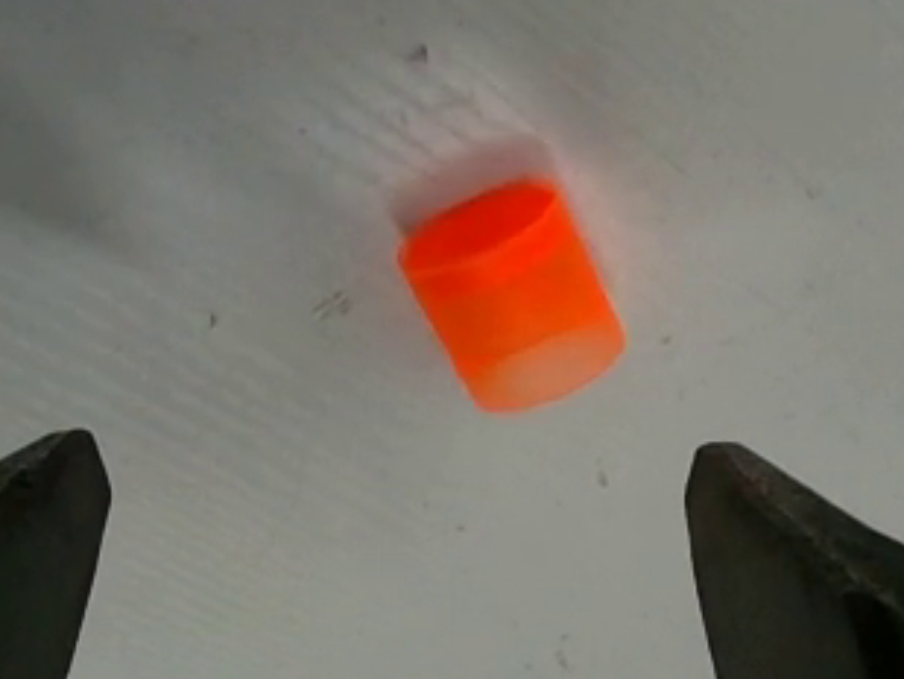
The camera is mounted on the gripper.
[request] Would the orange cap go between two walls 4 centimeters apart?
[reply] Yes
